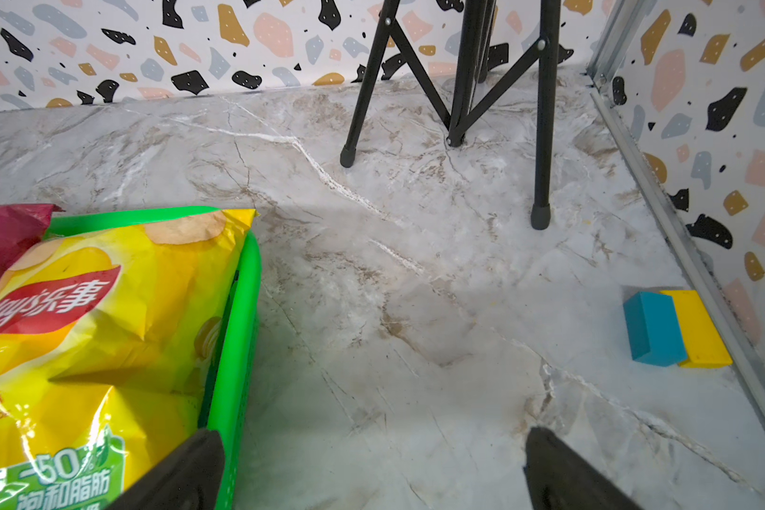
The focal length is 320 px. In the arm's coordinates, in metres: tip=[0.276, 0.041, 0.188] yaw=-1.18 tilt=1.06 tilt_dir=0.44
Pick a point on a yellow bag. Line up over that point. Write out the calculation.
Yellow bag: at (73, 335)
Spot straight below the gripper: (397, 473)
Offset right in the image: about -0.144 m
Offset up in the image: about 0.044 m
Image right, in the arm's axes = (cos(yaw), sin(yaw)) = (cos(-1.18), sin(-1.18)) = (0.381, -0.925)
Image up, in the arm's axes = (-sin(yaw), cos(yaw)) = (0.925, 0.381)
Move = offset right * image right + offset up * image up = -0.144 * (0.381, -0.925) + 0.044 * (0.925, 0.381) = (-0.014, 0.150) m
New position = tip + move = (0.276, 0.041) + (-0.014, 0.150) = (0.262, 0.191) m
Length of the move = sqrt((-0.014)^2 + 0.150^2) = 0.151 m
Lined up already (within 0.02 m)? 0.151 >= 0.02, so no
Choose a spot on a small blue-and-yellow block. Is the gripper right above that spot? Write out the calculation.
Small blue-and-yellow block: at (674, 326)
Spot straight below the gripper: (397, 473)
Offset right in the image: about 0.222 m
Offset up in the image: about 0.091 m
Image right, in the arm's axes = (cos(yaw), sin(yaw)) = (cos(-1.18), sin(-1.18)) = (0.381, -0.925)
Image up, in the arm's axes = (-sin(yaw), cos(yaw)) = (0.925, 0.381)
Move = offset right * image right + offset up * image up = 0.222 * (0.381, -0.925) + 0.091 * (0.925, 0.381) = (0.169, -0.171) m
New position = tip + move = (0.276, 0.041) + (0.169, -0.171) = (0.445, -0.130) m
Length of the move = sqrt(0.169^2 + (-0.171)^2) = 0.240 m
Lined up (within 0.02 m)? 0.240 >= 0.02, so no
